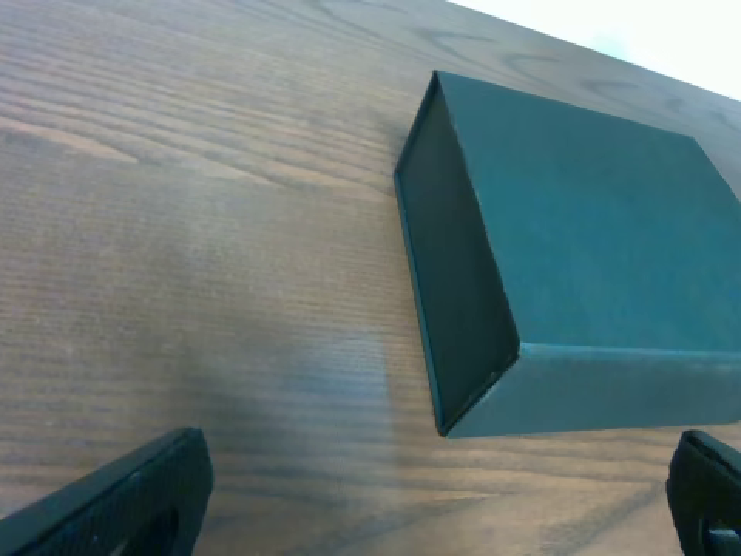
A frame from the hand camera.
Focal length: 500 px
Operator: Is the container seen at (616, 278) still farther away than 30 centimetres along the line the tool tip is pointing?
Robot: No.
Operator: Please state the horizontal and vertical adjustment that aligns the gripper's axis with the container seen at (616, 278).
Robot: 8.1 centimetres right, 2.6 centimetres down.
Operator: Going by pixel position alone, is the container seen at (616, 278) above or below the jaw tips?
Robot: Above.
